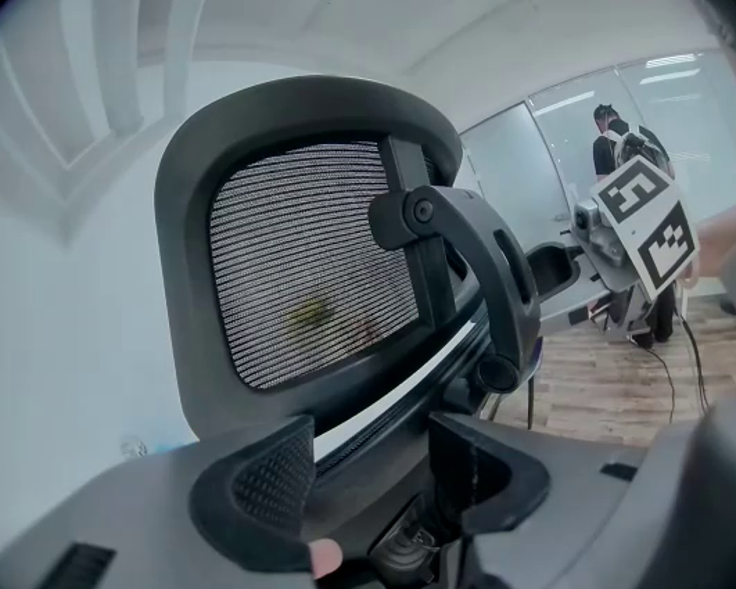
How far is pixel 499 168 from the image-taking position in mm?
1920

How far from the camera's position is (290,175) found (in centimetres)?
9.7

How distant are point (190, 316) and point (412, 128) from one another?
15.5 cm

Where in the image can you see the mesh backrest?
(318, 257)

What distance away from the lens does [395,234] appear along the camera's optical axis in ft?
0.357

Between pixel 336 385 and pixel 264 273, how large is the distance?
2.52 inches

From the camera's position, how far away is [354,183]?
109mm

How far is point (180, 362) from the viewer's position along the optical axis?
0.230 ft

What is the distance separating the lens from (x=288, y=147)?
0.295 feet

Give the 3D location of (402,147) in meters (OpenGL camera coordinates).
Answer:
(0.021, 0.088, -0.111)

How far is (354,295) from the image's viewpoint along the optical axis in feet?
0.353

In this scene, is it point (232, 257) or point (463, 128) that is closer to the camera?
point (232, 257)

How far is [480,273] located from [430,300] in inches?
1.26

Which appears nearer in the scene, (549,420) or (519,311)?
(519,311)

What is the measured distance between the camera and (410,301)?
0.385 feet

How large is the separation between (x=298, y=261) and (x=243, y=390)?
66 millimetres

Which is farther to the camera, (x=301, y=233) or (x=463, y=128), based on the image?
(x=463, y=128)

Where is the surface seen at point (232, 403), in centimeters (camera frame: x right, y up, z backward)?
(-6.0, -4.8, -7.6)
